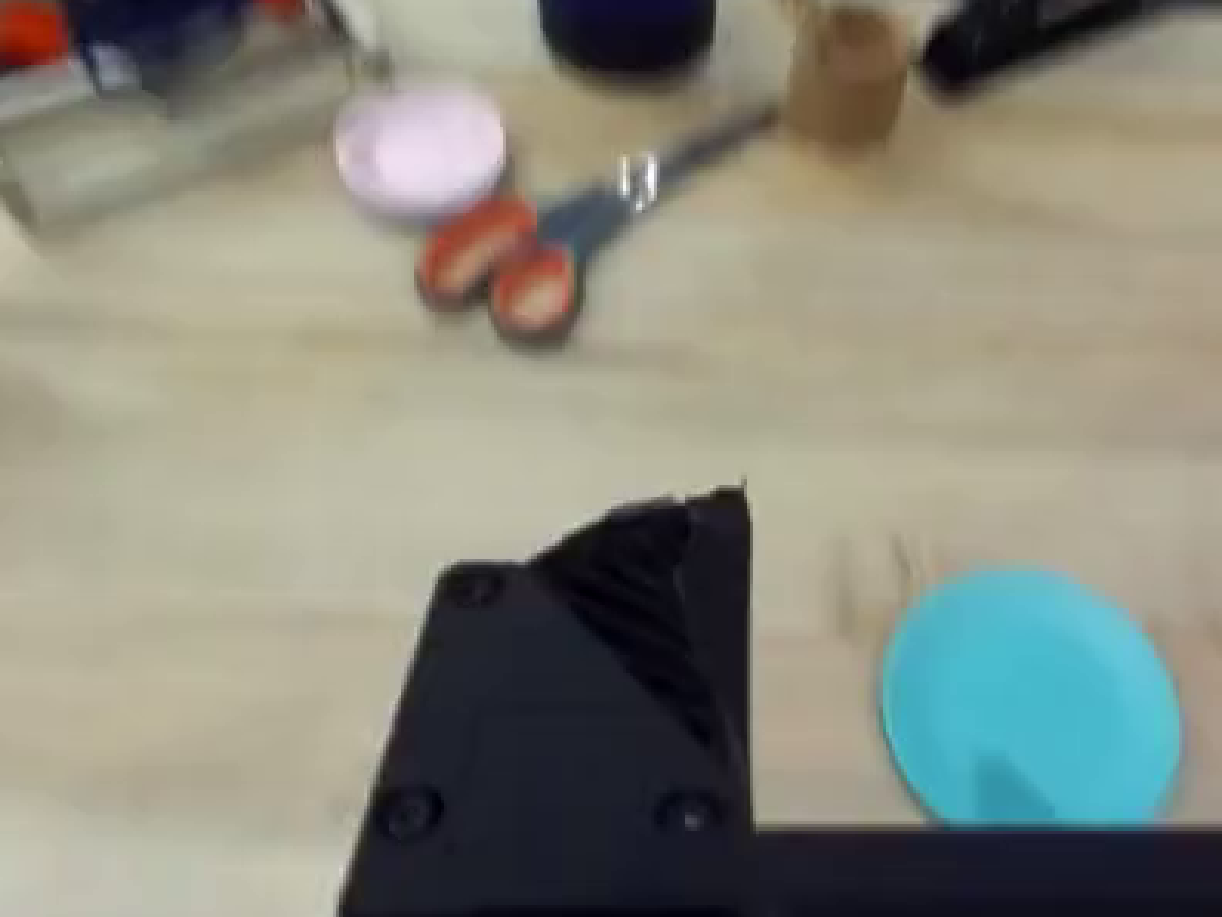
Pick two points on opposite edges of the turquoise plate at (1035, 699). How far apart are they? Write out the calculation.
Real size ≈ 11.6 cm
Edge pixels: (877, 696), (1177, 696)
Size in pixels = 1177 - 877 = 300 px
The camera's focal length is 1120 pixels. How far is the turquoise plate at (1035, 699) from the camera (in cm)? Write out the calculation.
Distance from the camera = focal length × real size / size in pixels = 1120 × 11.6 / 300 = 43.3 cm
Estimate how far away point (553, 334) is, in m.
0.502
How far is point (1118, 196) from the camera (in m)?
0.578
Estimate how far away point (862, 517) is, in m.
0.469
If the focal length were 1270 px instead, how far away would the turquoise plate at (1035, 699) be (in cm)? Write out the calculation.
Distance from the camera = focal length × real size / size in pixels = 1270 × 11.6 / 300 = 49.1 cm
